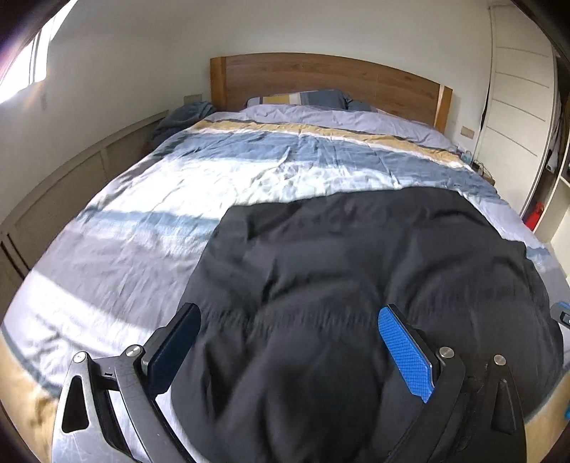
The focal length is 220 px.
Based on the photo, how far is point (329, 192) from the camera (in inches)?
20.27

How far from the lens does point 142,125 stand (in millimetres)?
1157

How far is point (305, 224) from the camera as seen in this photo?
0.761 ft

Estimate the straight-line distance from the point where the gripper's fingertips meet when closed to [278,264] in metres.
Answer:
0.069

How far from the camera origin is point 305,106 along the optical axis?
1173mm

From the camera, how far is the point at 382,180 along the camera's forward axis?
0.603 metres

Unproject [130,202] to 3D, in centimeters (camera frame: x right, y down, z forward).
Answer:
(-41.9, -10.5, 46.0)

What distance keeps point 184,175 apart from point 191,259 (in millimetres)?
357

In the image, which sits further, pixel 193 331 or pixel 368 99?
pixel 368 99

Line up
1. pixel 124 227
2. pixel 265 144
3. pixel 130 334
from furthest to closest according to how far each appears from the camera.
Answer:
pixel 265 144
pixel 124 227
pixel 130 334

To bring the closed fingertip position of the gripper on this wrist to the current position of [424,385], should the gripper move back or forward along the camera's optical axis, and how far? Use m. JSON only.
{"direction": "back", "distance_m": 0.076}

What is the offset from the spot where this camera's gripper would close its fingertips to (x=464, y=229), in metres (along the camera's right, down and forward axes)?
(0.178, -0.048, 0.040)

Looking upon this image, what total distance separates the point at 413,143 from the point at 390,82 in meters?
0.576

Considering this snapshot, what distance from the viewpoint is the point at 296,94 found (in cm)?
124.3

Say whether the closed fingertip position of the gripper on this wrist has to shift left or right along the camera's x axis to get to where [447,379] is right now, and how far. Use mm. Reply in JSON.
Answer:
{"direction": "right", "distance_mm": 52}

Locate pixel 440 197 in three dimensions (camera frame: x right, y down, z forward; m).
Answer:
(0.180, -0.053, 0.215)

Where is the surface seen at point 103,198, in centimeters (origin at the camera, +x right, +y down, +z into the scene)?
(-54.8, -12.8, 46.5)

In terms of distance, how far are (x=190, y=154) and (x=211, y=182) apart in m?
0.292

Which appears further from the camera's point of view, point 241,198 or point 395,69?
point 395,69

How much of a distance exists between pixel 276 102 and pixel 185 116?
0.631m

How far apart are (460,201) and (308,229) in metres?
0.200

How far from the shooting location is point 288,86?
125.3 centimetres

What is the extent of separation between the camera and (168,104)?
1.359m

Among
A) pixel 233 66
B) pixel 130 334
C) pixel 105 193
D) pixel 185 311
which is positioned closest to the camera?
pixel 185 311

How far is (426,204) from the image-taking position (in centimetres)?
21.0

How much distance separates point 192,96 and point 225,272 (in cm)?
178.5

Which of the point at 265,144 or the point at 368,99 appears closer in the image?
the point at 265,144
